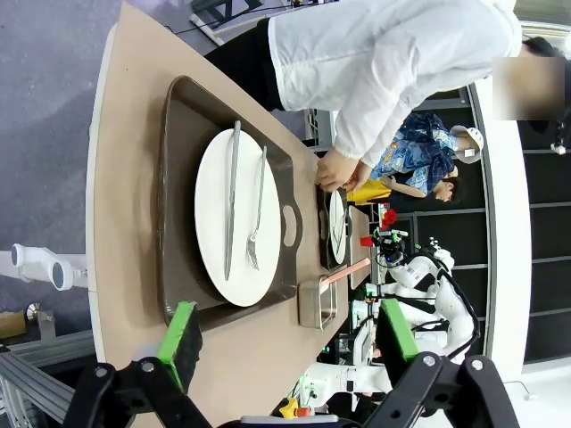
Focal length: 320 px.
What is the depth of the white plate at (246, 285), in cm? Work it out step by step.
Physical size ≈ 20.1 cm
Edges: (237, 160), (237, 305)
Apparent size = 305 − 160 = 145 px
Distance from the camera = focal length × physical size ÷ apparent size = 320 × 20.1 ÷ 145 = 44.4 cm
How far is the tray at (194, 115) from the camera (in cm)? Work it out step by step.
Physical size ≈ 28.6 cm
Edges: (229, 107), (229, 322)
Apparent size = 322 − 107 = 215 px
Distance from the camera = focal length × physical size ÷ apparent size = 320 × 28.6 ÷ 215 = 42.6 cm
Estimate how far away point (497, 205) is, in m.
3.802
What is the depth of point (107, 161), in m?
0.265
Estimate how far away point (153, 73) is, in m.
0.322
